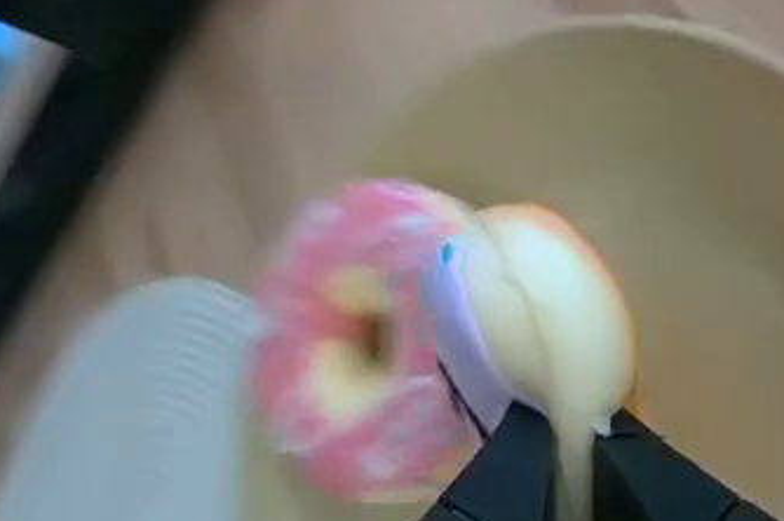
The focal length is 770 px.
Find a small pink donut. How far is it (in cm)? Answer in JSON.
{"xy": [362, 421], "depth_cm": 18.7}
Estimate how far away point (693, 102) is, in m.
0.155
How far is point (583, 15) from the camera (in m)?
0.204
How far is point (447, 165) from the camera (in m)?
0.199
